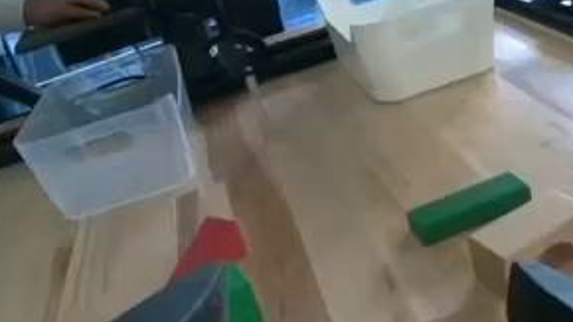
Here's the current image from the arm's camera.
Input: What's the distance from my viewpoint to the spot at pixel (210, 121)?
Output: Approximately 69.6 cm.
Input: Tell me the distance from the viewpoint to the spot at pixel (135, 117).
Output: Depth: 53.1 cm.
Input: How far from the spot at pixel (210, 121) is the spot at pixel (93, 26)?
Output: Roughly 48.0 cm.
